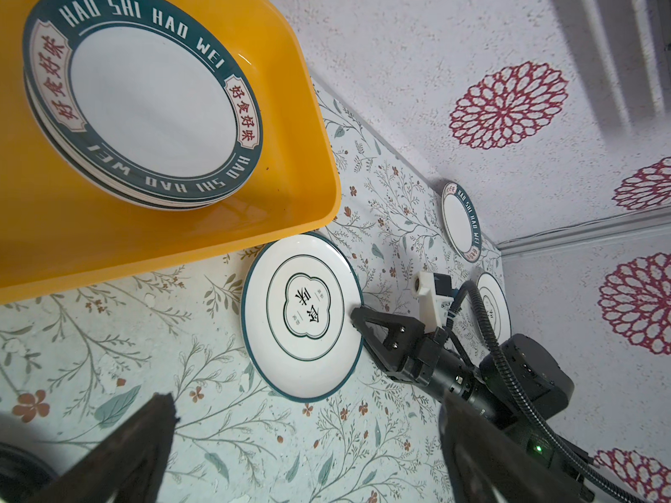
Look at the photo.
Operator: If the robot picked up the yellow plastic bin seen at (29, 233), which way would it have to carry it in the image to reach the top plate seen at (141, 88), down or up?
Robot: Up.
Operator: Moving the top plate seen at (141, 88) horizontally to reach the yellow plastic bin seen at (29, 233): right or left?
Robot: Left.
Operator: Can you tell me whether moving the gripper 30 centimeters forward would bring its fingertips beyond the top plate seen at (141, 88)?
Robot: Yes.
